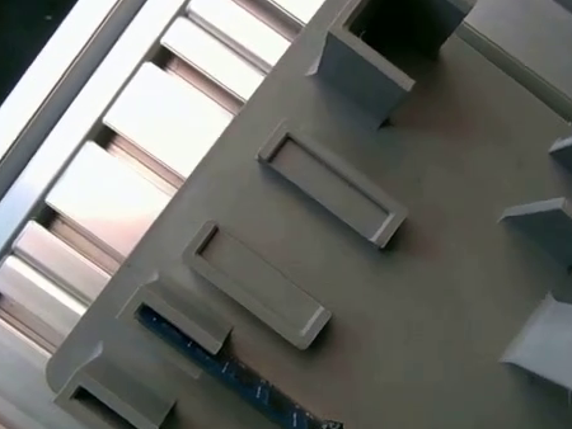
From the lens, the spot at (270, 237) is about 0.19 m away.
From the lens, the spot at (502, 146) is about 0.20 m away.
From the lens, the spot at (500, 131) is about 0.20 m away.
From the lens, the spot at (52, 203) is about 0.20 m away.
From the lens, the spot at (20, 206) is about 0.20 m away.
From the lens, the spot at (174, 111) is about 0.20 m away.
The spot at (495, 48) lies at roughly 0.21 m from the camera.
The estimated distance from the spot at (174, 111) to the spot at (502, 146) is 0.13 m.
